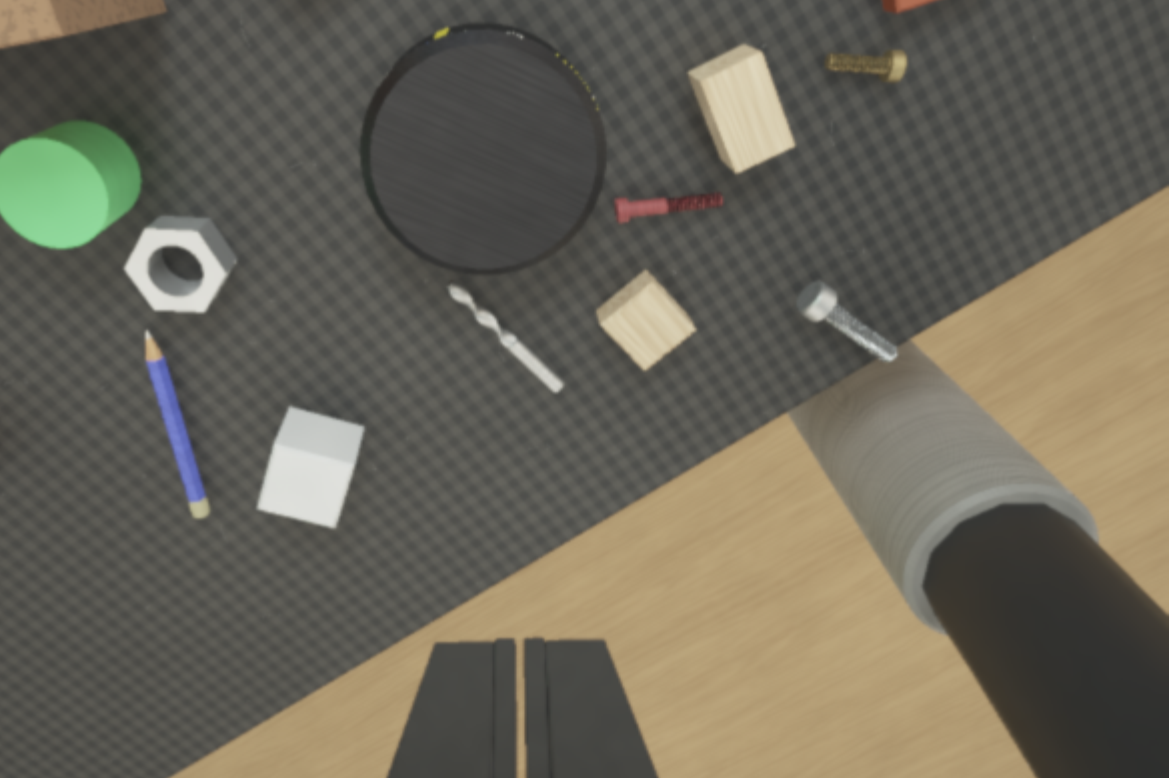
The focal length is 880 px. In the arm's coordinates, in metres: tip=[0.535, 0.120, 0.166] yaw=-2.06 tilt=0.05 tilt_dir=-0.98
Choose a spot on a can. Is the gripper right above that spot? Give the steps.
Can: pixel (483, 149)
Going straight down, the gripper lands at: (498, 193)
Offset right in the picture ≈ -0.005 m
Offset up in the picture ≈ 0.016 m
Picture right, in the arm's axes = (cos(yaw), sin(yaw)) = (cos(-2.06), sin(-2.06)) = (-0.470, -0.883)
Picture up, in the arm's axes = (-sin(yaw), cos(yaw)) = (0.883, -0.470)
Move = offset right × picture right + offset up × picture up = -0.005 × (-0.470, -0.883) + 0.016 × (0.883, -0.470) = (0.016, -0.003) m
Target = tip + move = (0.535, 0.120) + (0.016, -0.003) = (0.551, 0.117) m
Distance to move = √(0.016² + (-0.003)²) = 0.016 m
Lined up (within 0.02 m)? 0.016 < 0.02, so yes
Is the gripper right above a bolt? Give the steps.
Bolt: pixel (665, 205)
Going straight down, the gripper lands at: (498, 193)
Offset right in the picture ≈ 0.064 m
Offset up in the picture ≈ -0.012 m
Picture right, in the arm's axes = (cos(yaw), sin(yaw)) = (cos(-2.06), sin(-2.06)) = (-0.470, -0.883)
Picture up, in the arm's axes = (-sin(yaw), cos(yaw)) = (0.883, -0.470)
Move = offset right × picture right + offset up × picture up = 0.064 × (-0.470, -0.883) + (-0.012) × (0.883, -0.470) = (-0.041, -0.051) m
Target = tip + move = (0.535, 0.120) + (-0.041, -0.051) = (0.494, 0.069) m
Distance to move = √((-0.041)² + (-0.051)²) = 0.065 m
Lined up (within 0.02 m)? 0.065 ≥ 0.02, so no
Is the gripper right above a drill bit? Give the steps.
Drill bit: pixel (507, 339)
Going straight down, the gripper lands at: (498, 193)
Offset right in the picture ≈ 0.003 m
Offset up in the picture ≈ -0.069 m
Picture right, in the arm's axes = (cos(yaw), sin(yaw)) = (cos(-2.06), sin(-2.06)) = (-0.470, -0.883)
Picture up, in the arm's axes = (-sin(yaw), cos(yaw)) = (0.883, -0.470)
Move = offset right × picture right + offset up × picture up = 0.003 × (-0.470, -0.883) + (-0.069) × (0.883, -0.470) = (-0.062, 0.030) m
Target = tip + move = (0.535, 0.120) + (-0.062, 0.030) = (0.473, 0.150) m
Distance to move = √((-0.062)² + 0.030²) = 0.069 m
Lined up (within 0.02 m)? 0.069 ≥ 0.02, so no
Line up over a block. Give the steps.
Block: pixel (645, 321)
Going straight down, the gripper lands at: (498, 193)
Offset right in the picture ≈ 0.057 m
Offset up in the picture ≈ -0.057 m
Picture right, in the arm's axes = (cos(yaw), sin(yaw)) = (cos(-2.06), sin(-2.06)) = (-0.470, -0.883)
Picture up, in the arm's axes = (-sin(yaw), cos(yaw)) = (0.883, -0.470)
Move = offset right × picture right + offset up × picture up = 0.057 × (-0.470, -0.883) + (-0.057) × (0.883, -0.470) = (-0.077, -0.024) m
Target = tip + move = (0.535, 0.120) + (-0.077, -0.024) = (0.458, 0.096) m
Distance to move = √((-0.077)² + (-0.024)²) = 0.081 m
Lined up before the move (within 0.02 m)? 0.081 ≥ 0.02, so no
